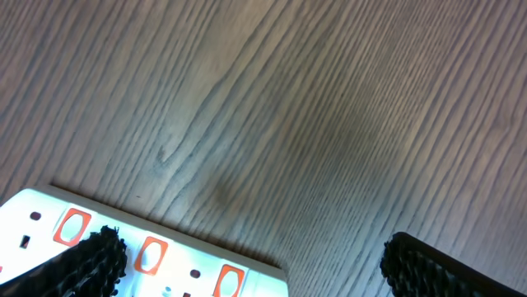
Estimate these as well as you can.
### Tell me whether the white elongated power-strip socket sits left of the fingers.
yes

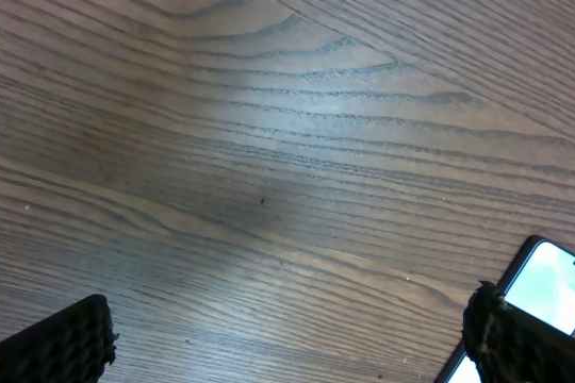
### Tell me whether the phone sits left of the fingers.
no

